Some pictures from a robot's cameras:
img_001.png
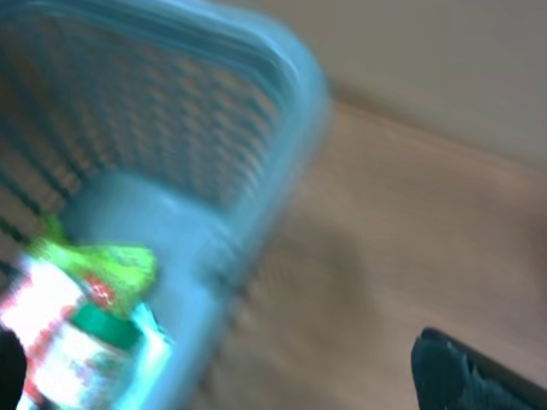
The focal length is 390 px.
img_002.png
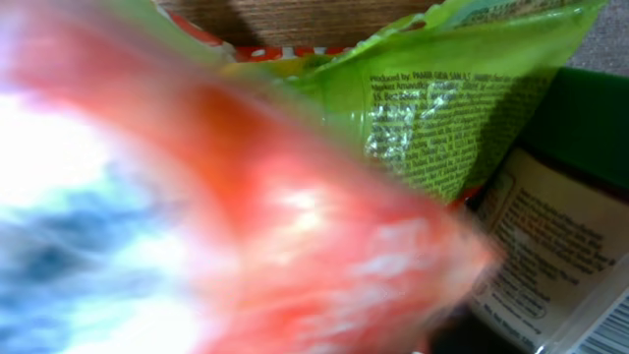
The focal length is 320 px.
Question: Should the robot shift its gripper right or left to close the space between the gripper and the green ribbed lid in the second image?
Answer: Right.

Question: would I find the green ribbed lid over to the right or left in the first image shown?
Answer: Left.

